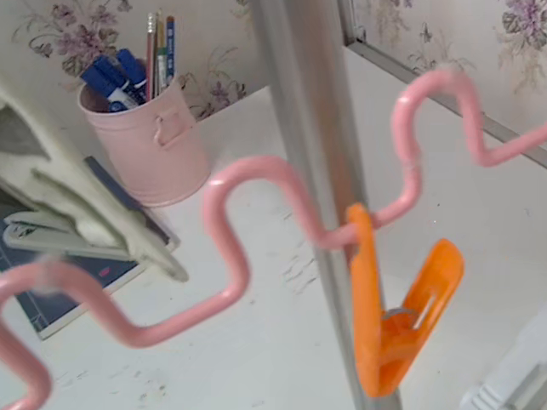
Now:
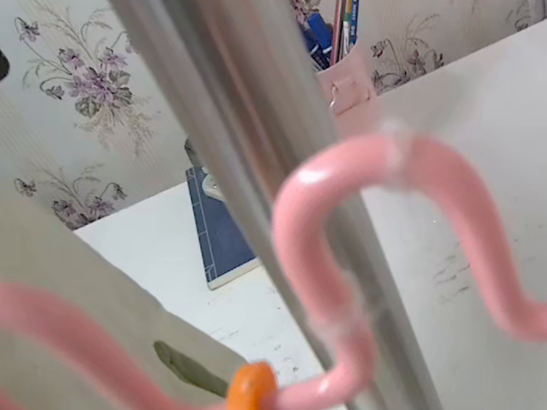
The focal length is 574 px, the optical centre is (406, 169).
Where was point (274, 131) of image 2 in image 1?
[336, 89]
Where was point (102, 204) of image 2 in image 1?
out of view
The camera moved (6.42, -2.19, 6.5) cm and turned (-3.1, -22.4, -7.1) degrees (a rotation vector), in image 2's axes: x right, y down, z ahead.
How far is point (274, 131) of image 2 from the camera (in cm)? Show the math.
Match in image 1: (336, 89)
Lens distortion: small
With the camera's turn undone = (336, 89) rotated by (3.1, 22.4, 7.1) degrees = (578, 60)
Disparity in x = 578 - 274 = 304 px
Pixels from centre = 578 - 406 = 172 px
Depth = (focal length * move right - pixels from centre * move ahead) / disparity = (574 * 6.42 - 172 * 6.5) / 304 = (3685.08 - 1118) / 304 = 2567.08 / 304 = 8.4 cm
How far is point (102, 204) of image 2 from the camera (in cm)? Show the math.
Match in image 1: out of view, so can't triangulate
Depth: about 72.3 cm
